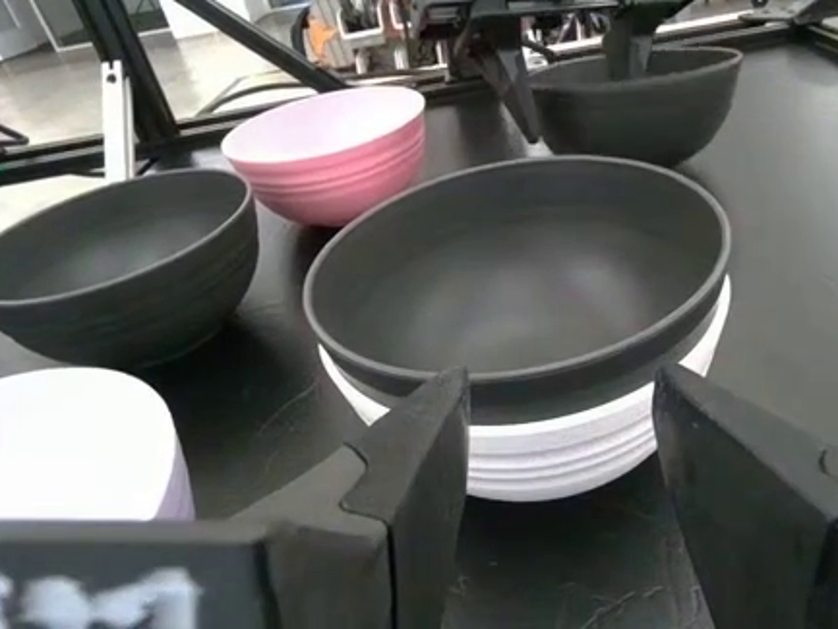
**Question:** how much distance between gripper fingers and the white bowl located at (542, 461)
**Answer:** 0.092 meters

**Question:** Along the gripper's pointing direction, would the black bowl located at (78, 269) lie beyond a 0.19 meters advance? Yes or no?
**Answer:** yes

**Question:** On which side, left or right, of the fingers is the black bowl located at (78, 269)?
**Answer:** left

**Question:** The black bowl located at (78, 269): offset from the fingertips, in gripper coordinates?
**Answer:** 0.274 meters to the left; 0.072 meters down; 0.268 meters forward

